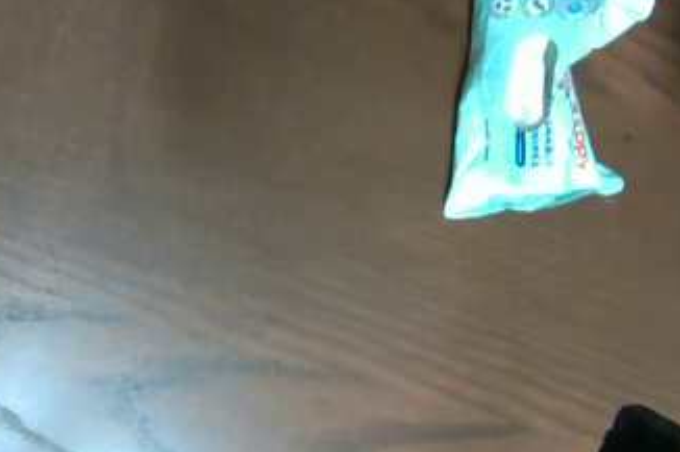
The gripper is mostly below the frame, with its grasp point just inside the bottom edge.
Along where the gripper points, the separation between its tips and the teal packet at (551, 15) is 27 cm.
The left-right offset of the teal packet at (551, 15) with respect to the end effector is 14 cm right.
